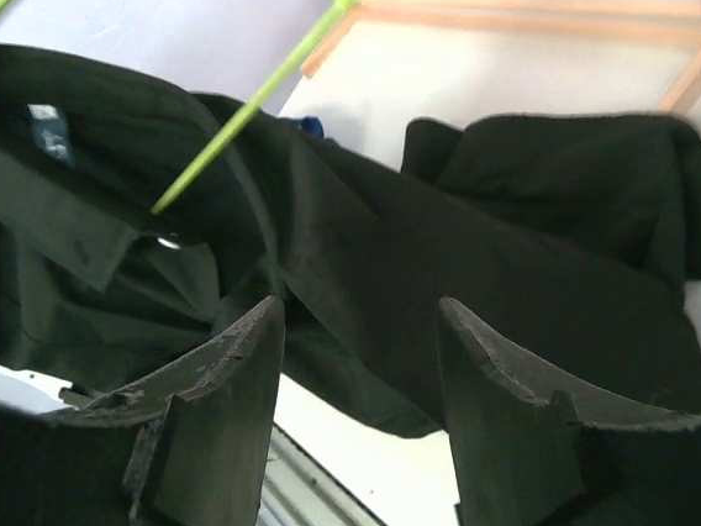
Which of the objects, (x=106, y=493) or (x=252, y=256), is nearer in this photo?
(x=106, y=493)

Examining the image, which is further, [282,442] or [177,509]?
[282,442]

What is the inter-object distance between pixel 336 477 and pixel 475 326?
1.207 feet

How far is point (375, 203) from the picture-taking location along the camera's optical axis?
0.27 m

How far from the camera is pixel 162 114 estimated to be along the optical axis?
0.829ft

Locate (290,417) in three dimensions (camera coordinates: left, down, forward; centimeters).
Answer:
(6.1, 15.8, 49.9)

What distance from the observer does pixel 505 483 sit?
7.9 centimetres

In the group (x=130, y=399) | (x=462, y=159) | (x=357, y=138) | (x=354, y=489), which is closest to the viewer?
(x=130, y=399)

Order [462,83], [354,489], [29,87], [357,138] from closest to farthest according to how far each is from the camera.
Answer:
[29,87]
[354,489]
[462,83]
[357,138]

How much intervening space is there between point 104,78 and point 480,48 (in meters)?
0.47

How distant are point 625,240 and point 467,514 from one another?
292mm

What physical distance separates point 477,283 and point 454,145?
0.859 feet

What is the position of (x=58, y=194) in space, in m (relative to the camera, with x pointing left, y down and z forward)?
(0.146, -0.034, 0.244)

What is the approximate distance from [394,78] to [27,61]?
51.1 centimetres

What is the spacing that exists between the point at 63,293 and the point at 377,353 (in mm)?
213

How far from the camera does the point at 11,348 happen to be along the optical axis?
0.34 m

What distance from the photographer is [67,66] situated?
0.774ft

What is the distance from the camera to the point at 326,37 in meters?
0.81

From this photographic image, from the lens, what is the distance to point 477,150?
1.508ft

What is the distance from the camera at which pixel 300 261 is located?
0.24 m

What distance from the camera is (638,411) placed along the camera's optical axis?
6.5 cm

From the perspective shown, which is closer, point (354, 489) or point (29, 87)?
point (29, 87)

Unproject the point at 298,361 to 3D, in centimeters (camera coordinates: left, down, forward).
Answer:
(3.5, 6.6, 32.9)
